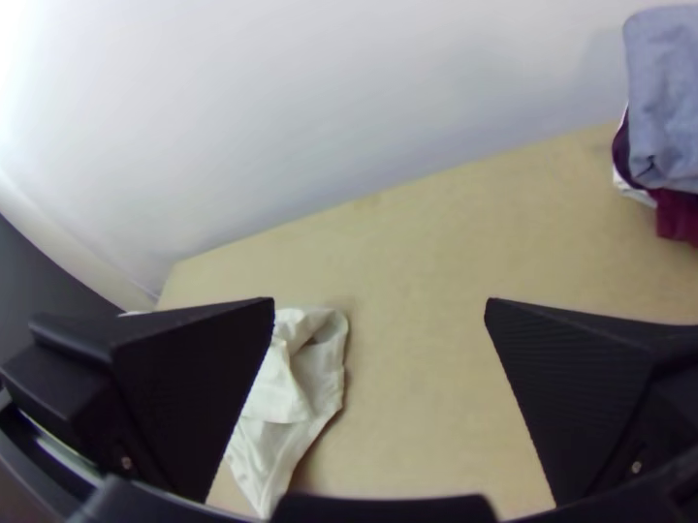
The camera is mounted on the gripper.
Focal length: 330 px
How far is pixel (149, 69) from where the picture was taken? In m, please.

0.374m

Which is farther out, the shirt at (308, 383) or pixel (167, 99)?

Pixel (167, 99)

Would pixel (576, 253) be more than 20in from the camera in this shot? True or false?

False

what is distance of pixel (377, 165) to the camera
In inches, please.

19.0in

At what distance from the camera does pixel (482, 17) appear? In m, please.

0.271m

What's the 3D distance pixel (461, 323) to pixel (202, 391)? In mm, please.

259mm

